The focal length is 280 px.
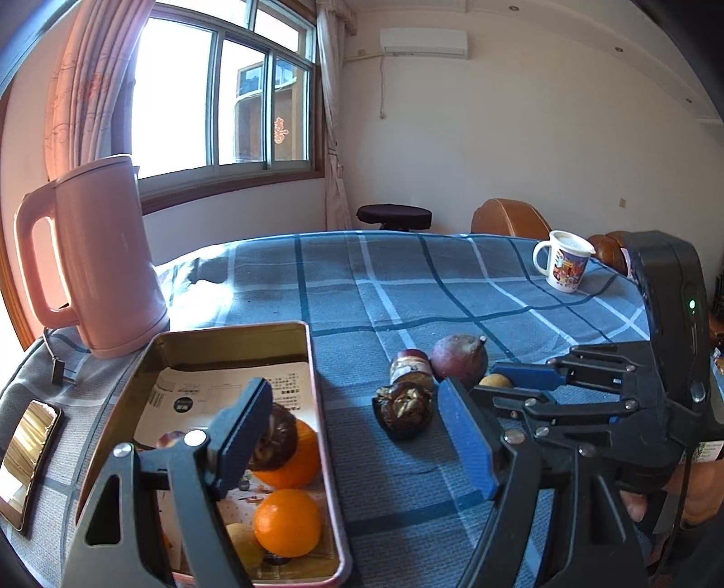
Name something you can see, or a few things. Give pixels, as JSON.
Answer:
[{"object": "paper sheet", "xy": [235, 389]}]

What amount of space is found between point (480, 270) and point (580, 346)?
311 millimetres

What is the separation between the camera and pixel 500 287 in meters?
0.414

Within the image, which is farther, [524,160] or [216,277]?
[524,160]

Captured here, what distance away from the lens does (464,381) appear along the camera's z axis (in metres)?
0.201

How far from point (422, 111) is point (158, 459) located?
8.775 feet

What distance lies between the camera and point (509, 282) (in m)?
0.430

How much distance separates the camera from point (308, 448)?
0.134 meters

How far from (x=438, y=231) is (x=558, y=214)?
1219 millimetres

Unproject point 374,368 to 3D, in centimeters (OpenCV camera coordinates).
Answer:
(1.9, 5.4, 24.9)

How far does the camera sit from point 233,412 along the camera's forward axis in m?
0.086

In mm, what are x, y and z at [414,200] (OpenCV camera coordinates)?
(555, -998, 2359)

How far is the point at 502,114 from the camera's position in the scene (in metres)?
1.696

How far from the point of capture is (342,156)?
7.612ft

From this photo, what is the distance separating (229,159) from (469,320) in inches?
61.54

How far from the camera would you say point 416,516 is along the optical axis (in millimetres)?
127

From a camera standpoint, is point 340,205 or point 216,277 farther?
point 340,205

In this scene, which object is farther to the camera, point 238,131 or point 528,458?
point 238,131
